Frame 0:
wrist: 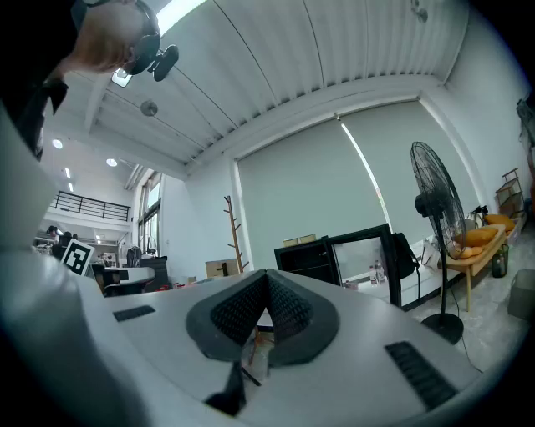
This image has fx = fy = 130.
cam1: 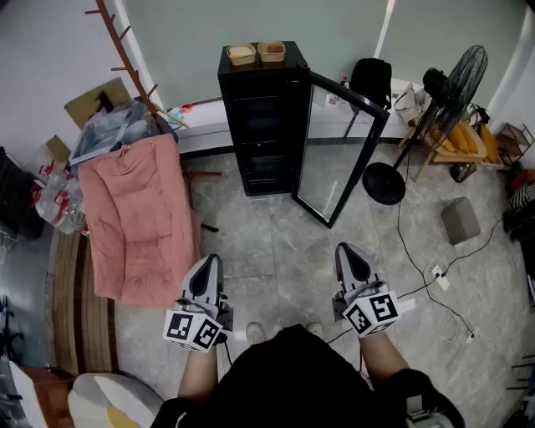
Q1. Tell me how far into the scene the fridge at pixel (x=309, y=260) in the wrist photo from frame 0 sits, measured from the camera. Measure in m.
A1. 0.80m

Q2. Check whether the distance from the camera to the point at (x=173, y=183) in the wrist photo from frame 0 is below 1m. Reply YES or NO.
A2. NO

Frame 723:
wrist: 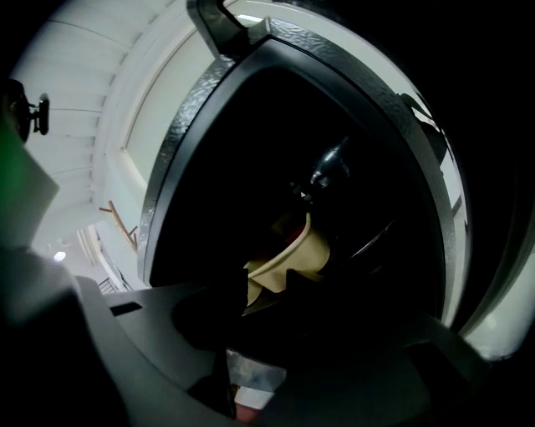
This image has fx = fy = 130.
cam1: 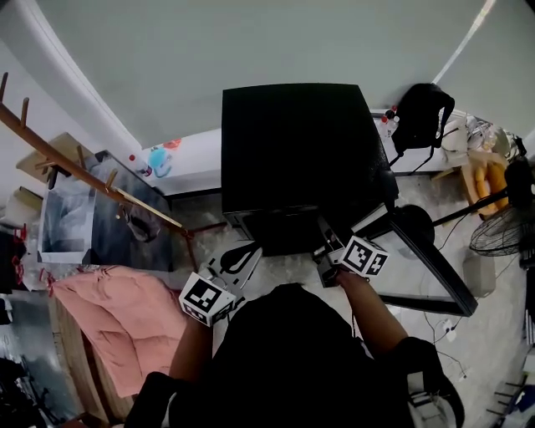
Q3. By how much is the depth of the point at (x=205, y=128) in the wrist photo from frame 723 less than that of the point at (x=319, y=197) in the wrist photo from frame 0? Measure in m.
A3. 1.38m

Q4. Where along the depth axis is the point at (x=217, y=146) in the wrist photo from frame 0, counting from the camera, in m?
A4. 1.92m

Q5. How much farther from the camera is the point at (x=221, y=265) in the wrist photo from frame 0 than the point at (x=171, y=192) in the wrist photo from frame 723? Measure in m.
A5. 1.37m

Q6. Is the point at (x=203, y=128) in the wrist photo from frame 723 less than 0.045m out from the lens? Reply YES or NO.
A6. NO

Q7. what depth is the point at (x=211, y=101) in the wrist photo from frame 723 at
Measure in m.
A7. 0.06m

